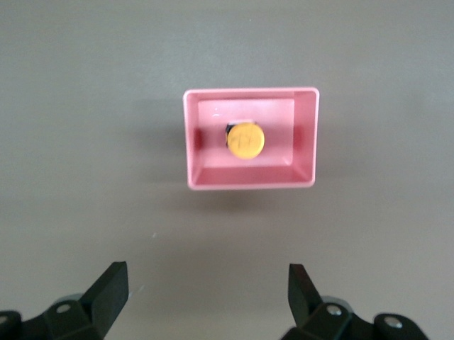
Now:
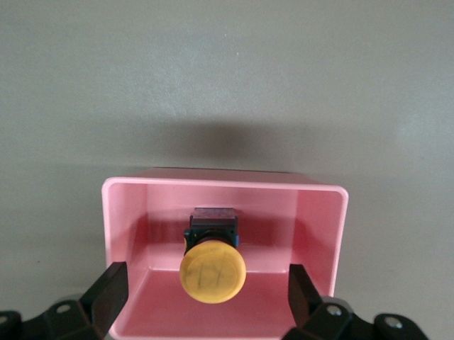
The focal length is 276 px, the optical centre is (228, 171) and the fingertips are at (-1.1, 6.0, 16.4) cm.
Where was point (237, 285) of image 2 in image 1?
[259, 146]
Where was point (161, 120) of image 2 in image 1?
[205, 67]
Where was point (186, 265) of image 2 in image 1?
[231, 135]
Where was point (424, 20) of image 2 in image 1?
out of view
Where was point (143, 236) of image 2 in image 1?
[198, 142]
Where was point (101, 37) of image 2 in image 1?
[164, 15]
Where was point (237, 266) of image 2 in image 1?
[259, 134]
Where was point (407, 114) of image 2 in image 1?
[362, 52]
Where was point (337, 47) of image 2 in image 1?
[313, 10]
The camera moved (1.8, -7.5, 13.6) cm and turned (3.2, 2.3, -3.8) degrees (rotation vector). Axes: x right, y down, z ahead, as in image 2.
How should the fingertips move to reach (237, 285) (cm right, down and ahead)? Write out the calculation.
In image 1: (259, 146)
Lens distortion: small
Corrected for the turn = (259, 146) rotated by (-3.2, -2.3, 3.8) degrees = (249, 163)
Shift in y = 163 - 285 = -122 px
Pixels from centre = 163 - 171 = -8 px
Depth = (focal length * move down - pixels from centre * move ahead) / shift = (276 * (-7.5) - (-8) * 13.6) / (-122) = (-2070 - (-108.8)) / (-122) = -1961.2 / (-122) = 16.1 cm
Right of the camera ≈ 0.5 cm
Down from the camera ≈ 6.8 cm
From the fingertips = (right, down, depth) - fingertips = (0.5, 6.8, 16.1) - (-1.1, 6.0, 16.4) = (1.6, 0.8, -0.3) cm
Between the fingers? yes
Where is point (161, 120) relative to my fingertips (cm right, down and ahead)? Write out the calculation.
In image 1: (205, 67)
Lens distortion: small
Corrected for the turn = (205, 67) rotated by (-3.2, -2.3, 3.8) degrees = (201, 82)
Shift in x = 201 - 161 = 40 px
Pixels from centre = 201 - 228 = -27 px
Depth = (focal length * move right - pixels from centre * move ahead) / shift = (276 * 1.8 - (-27) * 13.6) / 40 = (496.8 - (-367.2)) / 40 = 864 / 40 = 21.6 cm
Right of the camera = (x - centre x) * depth / focal length = (161 - 228) * 21.6 / 276 = -5.2 cm
Down from the camera = (y - centre y) * depth / focal length = (120 - 171) * 21.6 / 276 = -4.0 cm
From the fingertips = (right, down, depth) - fingertips = (-5.2, -4.0, 21.6) - (-1.1, 6.0, 16.4) = (-4.1, -10.0, 5.2) cm
Between the fingers? no
